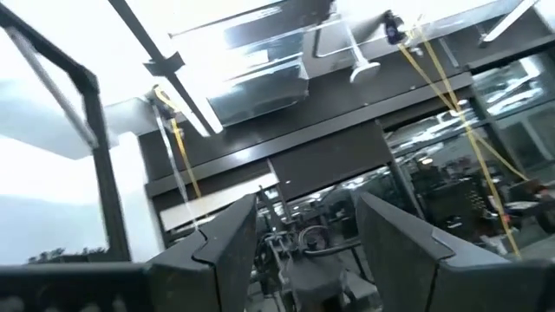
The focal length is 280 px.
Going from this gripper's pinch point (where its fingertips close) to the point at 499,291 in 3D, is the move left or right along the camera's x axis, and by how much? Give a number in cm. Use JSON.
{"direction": "right", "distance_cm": 2.4}

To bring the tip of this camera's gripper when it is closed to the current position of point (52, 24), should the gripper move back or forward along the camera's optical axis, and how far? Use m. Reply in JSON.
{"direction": "forward", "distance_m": 2.056}

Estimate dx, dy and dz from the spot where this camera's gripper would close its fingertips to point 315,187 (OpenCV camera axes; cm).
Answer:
(42.3, 39.9, 367.6)

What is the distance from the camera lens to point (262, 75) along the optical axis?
10.138 ft

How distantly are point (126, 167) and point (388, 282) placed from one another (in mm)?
4276

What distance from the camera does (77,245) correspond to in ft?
9.620

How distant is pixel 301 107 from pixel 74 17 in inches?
105.64

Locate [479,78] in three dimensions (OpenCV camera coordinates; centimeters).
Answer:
(293.1, -116.8, 416.5)

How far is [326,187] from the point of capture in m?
3.810

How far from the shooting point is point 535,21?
4.222 meters

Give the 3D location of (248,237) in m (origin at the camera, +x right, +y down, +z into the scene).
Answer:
(-0.010, 0.025, 0.086)

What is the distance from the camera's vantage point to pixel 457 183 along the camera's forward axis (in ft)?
7.730

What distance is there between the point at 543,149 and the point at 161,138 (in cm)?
536.6

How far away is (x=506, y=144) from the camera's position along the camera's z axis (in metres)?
3.913

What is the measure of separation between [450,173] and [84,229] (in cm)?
461.4

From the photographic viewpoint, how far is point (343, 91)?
408.3cm

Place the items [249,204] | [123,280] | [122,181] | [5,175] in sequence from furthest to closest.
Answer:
1. [122,181]
2. [5,175]
3. [249,204]
4. [123,280]

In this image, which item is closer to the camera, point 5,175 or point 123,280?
point 123,280

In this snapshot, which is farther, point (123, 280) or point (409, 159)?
point (409, 159)

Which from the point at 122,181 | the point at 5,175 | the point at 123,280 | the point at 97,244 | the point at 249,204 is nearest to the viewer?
the point at 123,280

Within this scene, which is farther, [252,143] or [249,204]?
[252,143]

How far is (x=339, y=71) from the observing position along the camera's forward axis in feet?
13.653

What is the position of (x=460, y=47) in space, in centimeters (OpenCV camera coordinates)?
(265.4, -164.0, 417.7)

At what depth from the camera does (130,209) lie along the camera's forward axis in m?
3.618

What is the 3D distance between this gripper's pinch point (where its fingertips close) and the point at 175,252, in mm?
58

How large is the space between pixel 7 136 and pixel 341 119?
3.730 meters

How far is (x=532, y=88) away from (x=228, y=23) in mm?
4498
